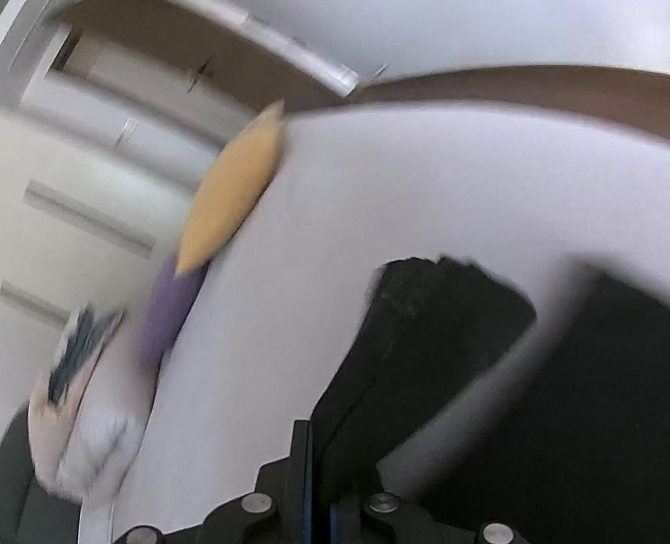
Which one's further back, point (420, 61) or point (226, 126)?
point (226, 126)

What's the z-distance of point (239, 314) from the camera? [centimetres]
63 cm

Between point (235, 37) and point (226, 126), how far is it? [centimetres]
73 cm

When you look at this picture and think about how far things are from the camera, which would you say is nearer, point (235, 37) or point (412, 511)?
point (412, 511)

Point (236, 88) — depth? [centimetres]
233 cm

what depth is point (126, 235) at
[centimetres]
228 cm

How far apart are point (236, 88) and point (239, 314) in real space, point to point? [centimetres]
223 cm

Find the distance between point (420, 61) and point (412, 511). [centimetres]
215 cm

